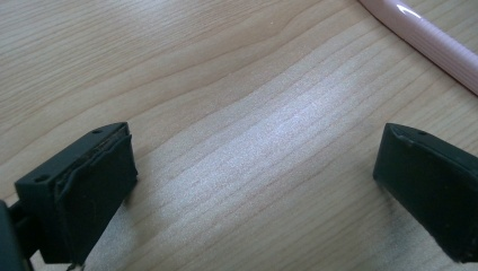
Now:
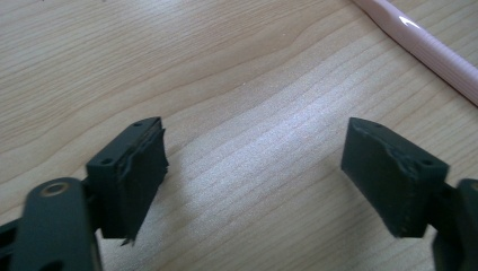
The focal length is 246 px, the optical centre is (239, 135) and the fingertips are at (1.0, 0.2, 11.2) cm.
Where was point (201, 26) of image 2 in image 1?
[183, 15]
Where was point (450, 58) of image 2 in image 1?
[447, 44]
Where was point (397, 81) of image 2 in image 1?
[392, 70]
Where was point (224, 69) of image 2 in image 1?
[208, 59]
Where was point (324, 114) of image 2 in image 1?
[316, 105]
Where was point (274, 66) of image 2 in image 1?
[262, 55]
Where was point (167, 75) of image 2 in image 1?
[146, 66]
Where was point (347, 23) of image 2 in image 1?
[339, 10]
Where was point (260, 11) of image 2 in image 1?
out of view
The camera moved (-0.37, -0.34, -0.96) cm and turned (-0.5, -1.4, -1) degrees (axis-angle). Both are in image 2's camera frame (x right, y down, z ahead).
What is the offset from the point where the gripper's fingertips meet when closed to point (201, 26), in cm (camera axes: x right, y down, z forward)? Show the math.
Match in image 1: (183, 15)
Lens distortion: small
Without the rotation = (183, 15) rotated by (0.5, 1.4, 1) degrees = (191, 12)
Shift in y = 12 - 26 = -14 px
Pixels from centre = 12 - 135 = -123 px
Depth = (focal length * move down - pixels from centre * move ahead) / shift = (246 * (-0.34) - (-123) * (-0.96)) / (-14) = (-83.64 - 118.08) / (-14) = -201.72 / (-14) = 14.4 cm
Right of the camera = (x - centre x) * depth / focal length = (201 - 239) * 14.4 / 246 = -2.2 cm
Down from the camera = (y - centre y) * depth / focal length = (26 - 135) * 14.4 / 246 = -6.4 cm
Offset = (right, down, depth) - fingertips = (-2.2, -6.4, 14.4) - (1.0, 0.2, 11.2) = (-3.2, -6.6, 3.2) cm
Between the fingers? no
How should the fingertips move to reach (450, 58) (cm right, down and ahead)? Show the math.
Match in image 1: (447, 44)
Lens distortion: small
Without the rotation = (447, 44) rotated by (0.5, 1.4, 1) degrees = (460, 43)
Shift in y = 43 - 58 = -15 px
Pixels from centre = 43 - 135 = -92 px
Depth = (focal length * move down - pixels from centre * move ahead) / shift = (246 * (-0.34) - (-92) * (-0.96)) / (-15) = (-83.64 - 88.32) / (-15) = -171.96 / (-15) = 11.5 cm
Right of the camera ≈ 10.0 cm
Down from the camera ≈ -3.7 cm
Offset = (right, down, depth) - fingertips = (10.0, -3.7, 11.5) - (1.0, 0.2, 11.2) = (9.0, -3.9, 0.3) cm
Between the fingers? no
